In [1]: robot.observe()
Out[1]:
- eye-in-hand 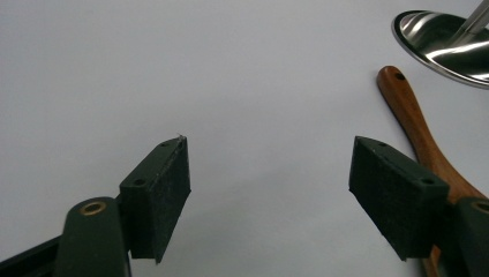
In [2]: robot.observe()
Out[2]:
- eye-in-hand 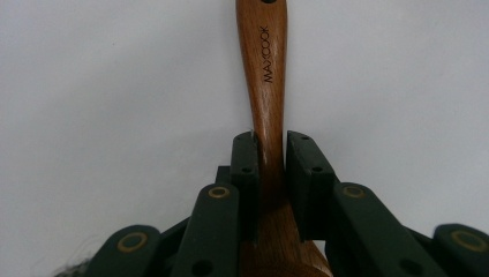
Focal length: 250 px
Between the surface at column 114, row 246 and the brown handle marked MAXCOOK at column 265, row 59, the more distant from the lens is the brown handle marked MAXCOOK at column 265, row 59.
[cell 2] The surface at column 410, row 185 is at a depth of 119mm.
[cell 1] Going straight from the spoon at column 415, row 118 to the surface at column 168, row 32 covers 227mm.
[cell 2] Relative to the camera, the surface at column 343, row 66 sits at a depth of 124mm.
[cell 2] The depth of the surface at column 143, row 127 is 116mm.
